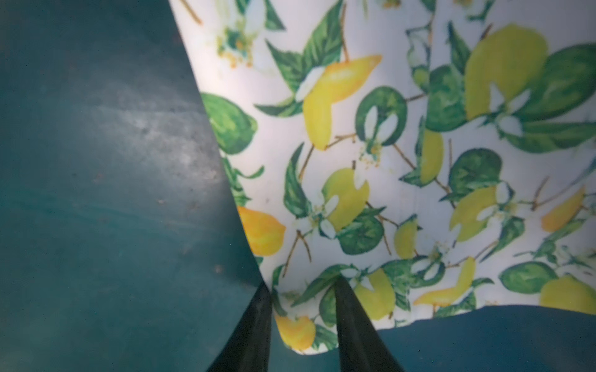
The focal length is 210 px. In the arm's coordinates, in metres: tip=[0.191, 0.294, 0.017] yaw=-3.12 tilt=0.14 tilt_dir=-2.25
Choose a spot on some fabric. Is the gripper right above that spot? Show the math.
Fabric: at (402, 120)
Where the gripper would land: (296, 291)
Gap right in the picture ≈ 0.037 m
Gap up in the picture ≈ 0.070 m
Picture right, in the arm's axes = (cos(yaw), sin(yaw)) = (cos(-3.12), sin(-3.12)) = (-1.000, -0.022)
Picture up, in the arm's axes = (-sin(yaw), cos(yaw)) = (0.022, -1.000)
Move = gap right · picture right + gap up · picture up = 0.037 · (-1.000, -0.022) + 0.070 · (0.022, -1.000) = (-0.035, -0.071) m
Target = tip + move = (0.191, 0.294) + (-0.035, -0.071) = (0.156, 0.223) m
Distance to move = √((-0.035)² + (-0.071)²) = 0.079 m
Lined up (within 0.02 m)? 0.079 ≥ 0.02, so no
